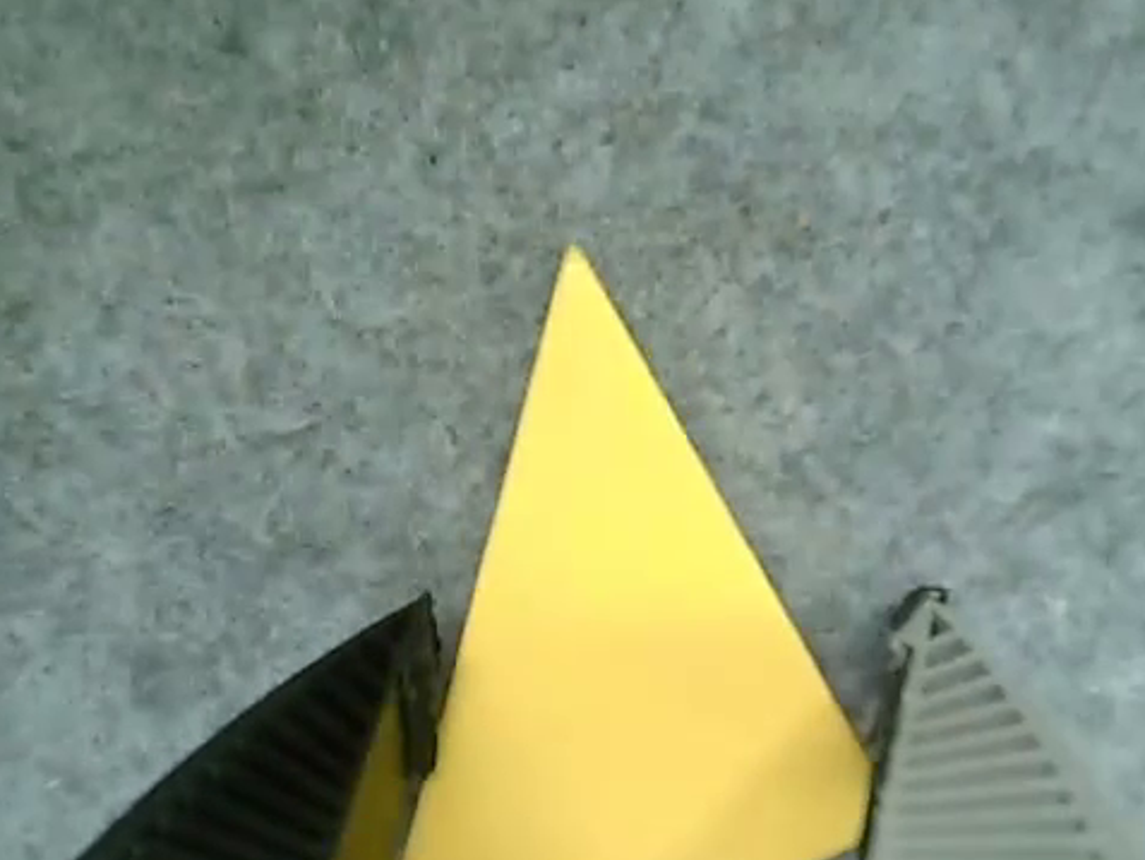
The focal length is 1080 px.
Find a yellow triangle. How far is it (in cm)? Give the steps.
Position in the image: (651, 755)
Endpoints: (462, 647), (861, 752)
Apparent span = sqrt((861 - 462)^2 + (752 - 647)^2) = 413 px
True span ≈ 4.5 cm
Depth = focal length * true span / apparent span = 1080 * 4.5 / 413 = 11.8 cm
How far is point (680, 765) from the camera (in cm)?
12.2
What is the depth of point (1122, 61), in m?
0.108
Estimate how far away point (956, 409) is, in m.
0.115
